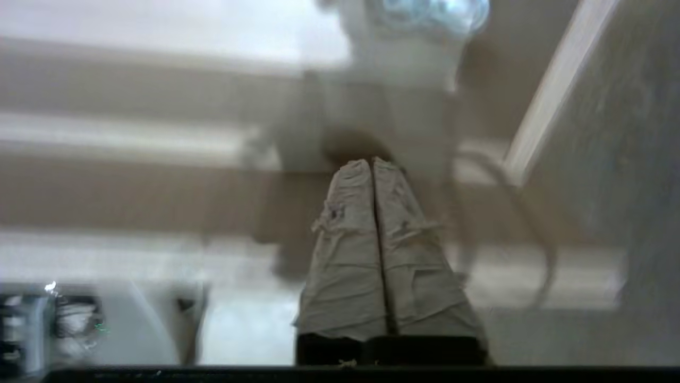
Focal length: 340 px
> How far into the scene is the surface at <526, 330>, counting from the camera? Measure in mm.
377 millimetres.
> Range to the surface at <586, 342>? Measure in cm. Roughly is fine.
30 centimetres or so.
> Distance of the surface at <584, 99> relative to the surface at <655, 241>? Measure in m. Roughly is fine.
About 0.14 metres, straight-line.
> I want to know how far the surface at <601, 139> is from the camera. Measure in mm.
Roughly 293 millimetres from the viewpoint.
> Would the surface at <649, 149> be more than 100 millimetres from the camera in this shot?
yes
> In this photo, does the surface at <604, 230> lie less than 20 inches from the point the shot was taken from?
yes
